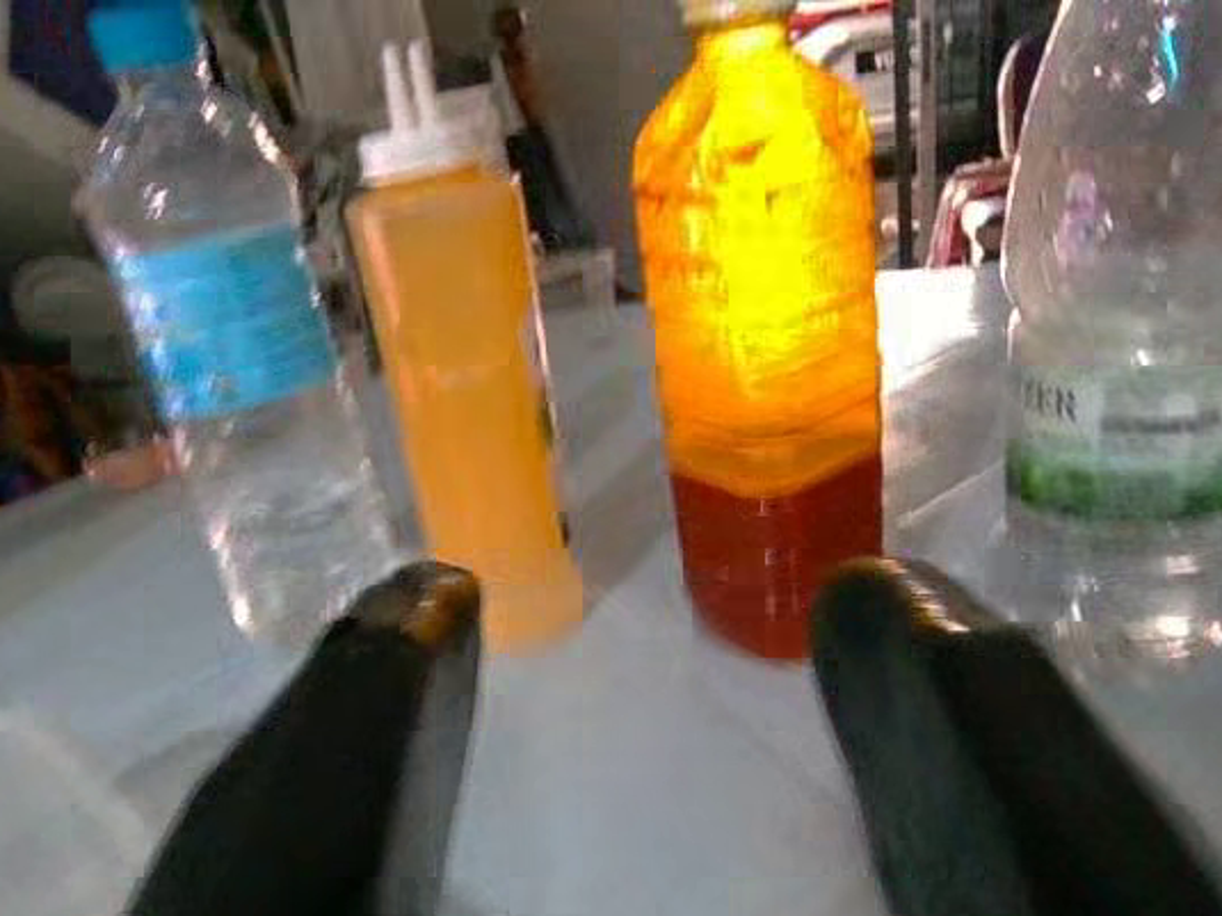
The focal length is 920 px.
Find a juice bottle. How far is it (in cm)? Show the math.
Pixel: (764, 320)
Edge pixels: (654, 333), (876, 325)
Apparent size = √((876 - 654)² + (333 - 325)²) = 222 px
True size ≈ 5.9 cm
Depth = focal length · true size / apparent size = 920 · 5.9 / 222 = 24.5 cm
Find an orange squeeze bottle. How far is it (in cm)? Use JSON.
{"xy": [455, 378], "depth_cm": 27.8}
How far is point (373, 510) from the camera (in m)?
0.34
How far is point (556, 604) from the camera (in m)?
0.32
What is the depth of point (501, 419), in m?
0.29
